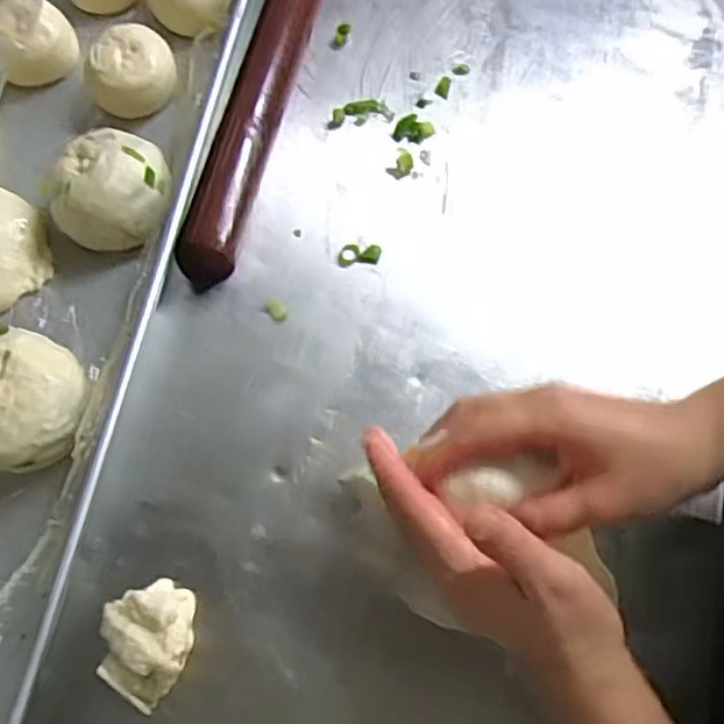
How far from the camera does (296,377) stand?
1.519 feet

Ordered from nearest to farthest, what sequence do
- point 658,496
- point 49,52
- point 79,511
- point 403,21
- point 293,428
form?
point 658,496 < point 79,511 < point 293,428 < point 49,52 < point 403,21

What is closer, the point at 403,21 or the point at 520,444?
the point at 520,444

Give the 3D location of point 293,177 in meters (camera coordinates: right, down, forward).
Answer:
(-0.048, -0.131, 0.519)

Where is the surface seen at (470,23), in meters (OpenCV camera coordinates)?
(0.086, -0.268, 0.582)

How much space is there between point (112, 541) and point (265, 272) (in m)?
0.194

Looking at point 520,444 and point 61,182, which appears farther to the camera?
point 61,182

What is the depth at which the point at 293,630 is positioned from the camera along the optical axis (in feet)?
1.348

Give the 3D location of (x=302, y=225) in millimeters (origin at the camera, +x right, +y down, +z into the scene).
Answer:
(-42, -95, 509)

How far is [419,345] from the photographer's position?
18.55 inches

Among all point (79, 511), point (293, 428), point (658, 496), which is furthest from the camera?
point (293, 428)

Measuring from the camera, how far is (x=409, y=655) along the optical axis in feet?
1.334

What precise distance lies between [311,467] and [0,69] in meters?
0.355

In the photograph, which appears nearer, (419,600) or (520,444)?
(520,444)

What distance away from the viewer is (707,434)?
0.345 metres

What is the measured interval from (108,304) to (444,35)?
0.335 meters

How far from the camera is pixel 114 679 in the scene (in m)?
0.387

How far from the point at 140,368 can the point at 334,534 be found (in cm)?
15.7

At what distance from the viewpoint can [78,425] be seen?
417 mm

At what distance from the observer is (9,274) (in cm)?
46.8

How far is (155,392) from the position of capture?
0.450 meters

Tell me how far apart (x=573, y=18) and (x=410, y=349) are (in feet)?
1.039

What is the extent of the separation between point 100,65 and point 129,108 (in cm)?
3.3
